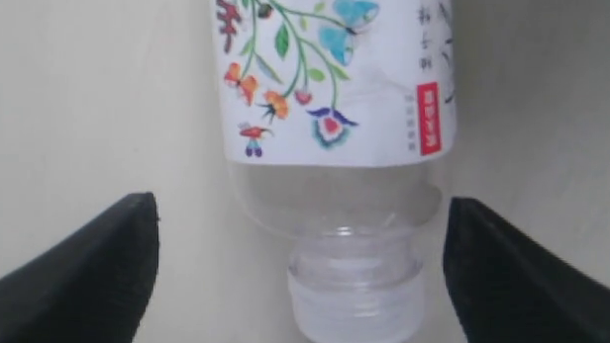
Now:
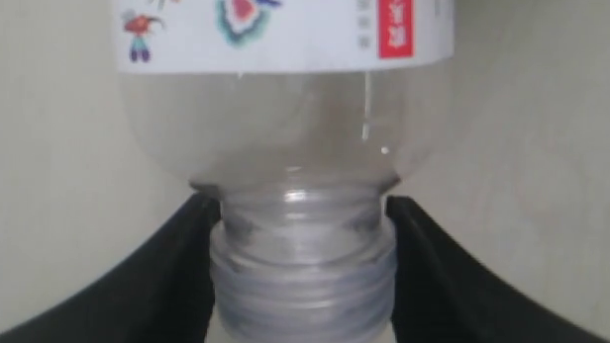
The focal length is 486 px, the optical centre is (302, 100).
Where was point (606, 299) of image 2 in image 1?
out of view
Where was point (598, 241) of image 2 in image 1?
out of view
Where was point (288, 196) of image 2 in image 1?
moved
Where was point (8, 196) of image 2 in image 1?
hidden
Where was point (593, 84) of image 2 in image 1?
out of view
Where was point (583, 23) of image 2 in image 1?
out of view
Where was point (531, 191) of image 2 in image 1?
out of view
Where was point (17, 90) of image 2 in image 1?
hidden
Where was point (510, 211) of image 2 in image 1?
out of view
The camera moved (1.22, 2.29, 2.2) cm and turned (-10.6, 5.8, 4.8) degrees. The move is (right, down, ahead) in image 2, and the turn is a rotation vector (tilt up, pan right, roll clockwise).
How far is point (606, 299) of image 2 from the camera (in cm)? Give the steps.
In image 1: out of view, so can't triangulate
Depth ≈ 15.9 cm
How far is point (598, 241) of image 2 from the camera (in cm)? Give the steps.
In image 1: out of view, so can't triangulate
Depth ≈ 15.3 cm
